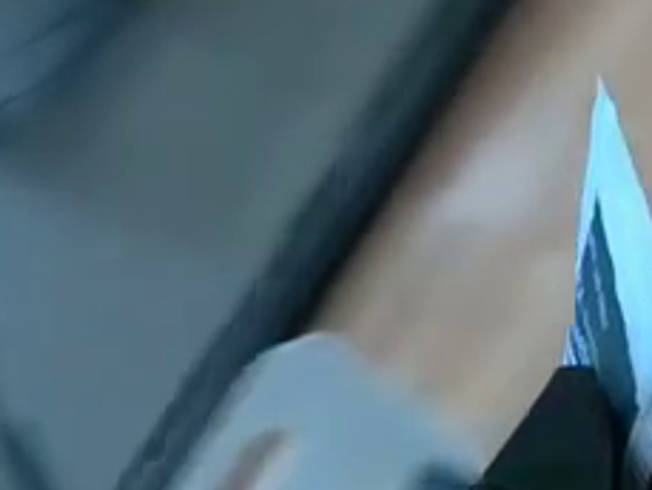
Tell me the distance from the viewpoint to the point at (533,232).
A) 20.3 cm
B) 6.5 cm
C) 36.0 cm
D) 11.5 cm

C)

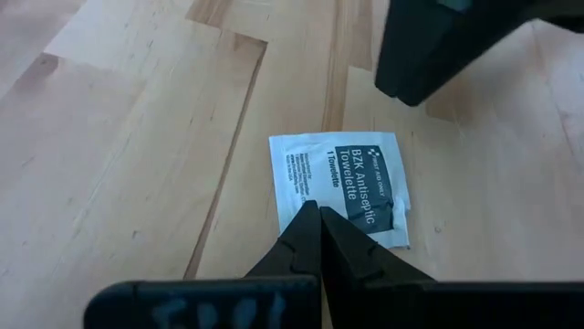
Tell me the distance from the viewpoint to the point at (92,38).
A) 5.7 cm
B) 19.2 cm
C) 10.4 cm

C)

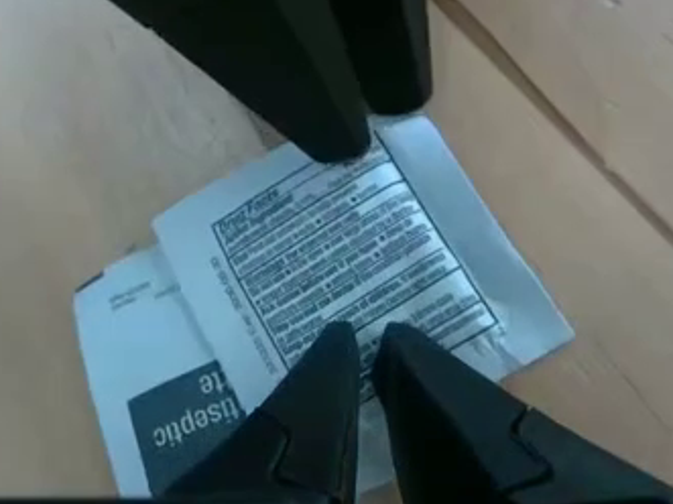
Tell me the distance from the viewpoint to the point at (210,470).
A) 6.1 cm
B) 3.2 cm
C) 0.9 cm
D) 1.7 cm

A)

